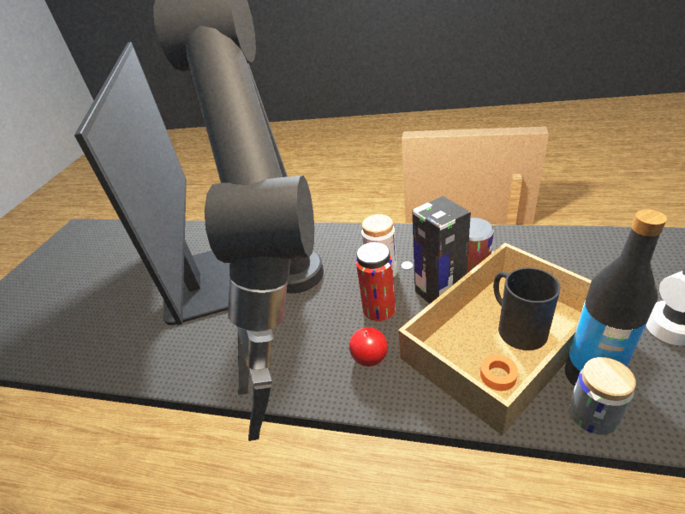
(1) Which one's nearer, the point at (x=413, y=300) or the monitor at (x=150, y=191)?
Solution: The monitor at (x=150, y=191).
(2) What is the distance between the camera and the mug at (x=523, y=314)?
Solution: 68.5 cm.
(3) What's the distance between the monitor at (x=150, y=191) and the box at (x=439, y=247)?
Solution: 49.4 cm.
(4) From where this photo was taken, how far away is the box at (x=439, y=247)?
Solution: 73.3 cm.
(5) the depth at the point at (x=467, y=319)?
Solution: 80.1 cm.
